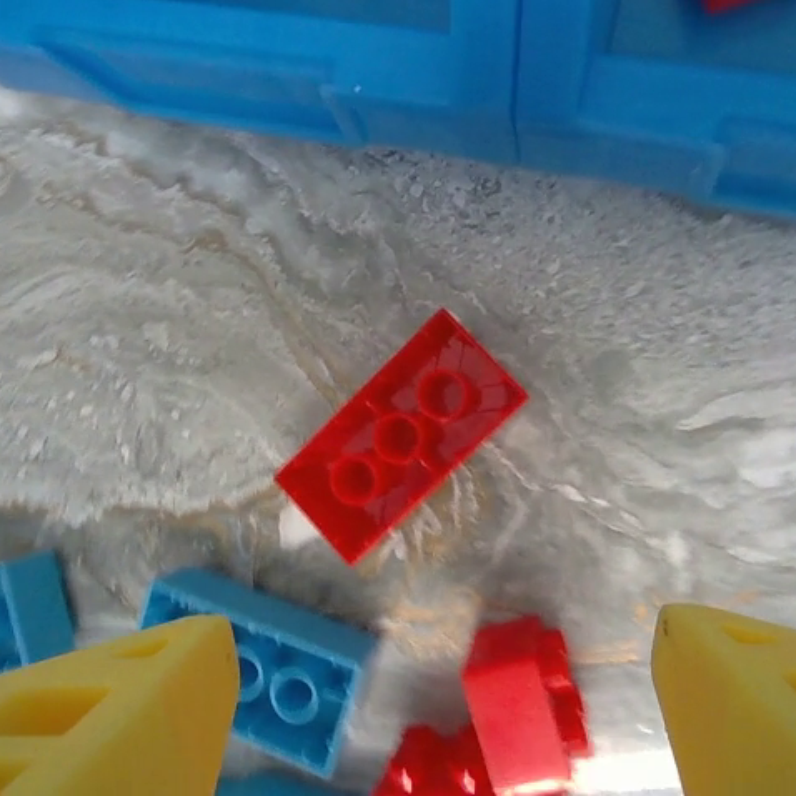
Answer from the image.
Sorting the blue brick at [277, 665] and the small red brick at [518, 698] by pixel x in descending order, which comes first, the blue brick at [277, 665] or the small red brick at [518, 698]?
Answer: the small red brick
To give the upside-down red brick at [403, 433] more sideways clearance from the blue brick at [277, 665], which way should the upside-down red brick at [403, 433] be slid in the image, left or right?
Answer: right
